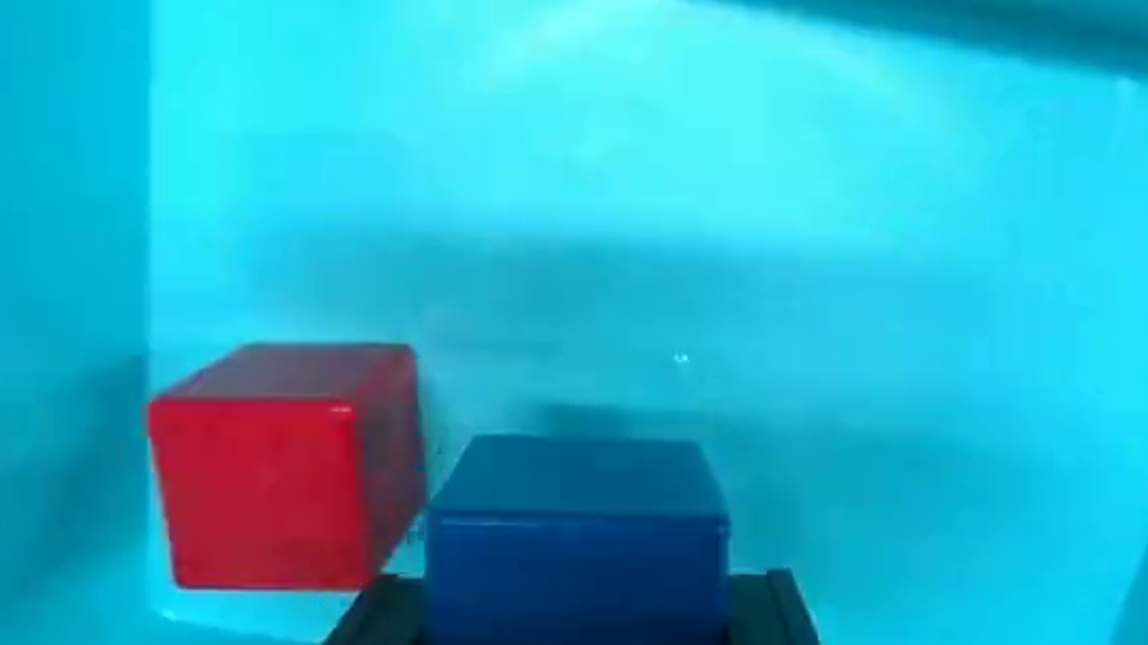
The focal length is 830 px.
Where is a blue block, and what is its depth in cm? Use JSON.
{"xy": [575, 613], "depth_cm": 12.0}
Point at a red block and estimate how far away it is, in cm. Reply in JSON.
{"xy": [292, 466], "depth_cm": 18.6}
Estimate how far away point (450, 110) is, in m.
0.21
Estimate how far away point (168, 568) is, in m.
0.25
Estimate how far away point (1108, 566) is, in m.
0.25
